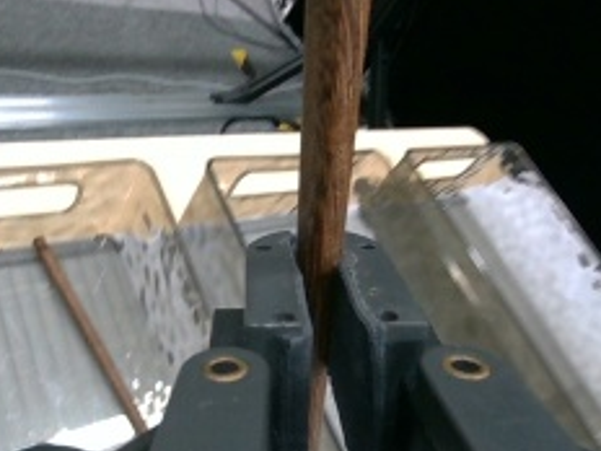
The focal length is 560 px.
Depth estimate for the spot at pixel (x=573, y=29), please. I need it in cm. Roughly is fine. 122 cm
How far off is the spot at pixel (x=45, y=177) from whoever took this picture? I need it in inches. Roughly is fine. 11 in
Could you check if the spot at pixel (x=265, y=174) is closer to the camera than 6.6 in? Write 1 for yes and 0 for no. 0
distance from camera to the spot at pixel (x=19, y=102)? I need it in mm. 1333 mm
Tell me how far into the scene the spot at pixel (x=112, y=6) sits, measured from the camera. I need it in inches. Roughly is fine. 60 in
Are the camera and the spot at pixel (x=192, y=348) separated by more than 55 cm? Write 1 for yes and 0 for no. 0
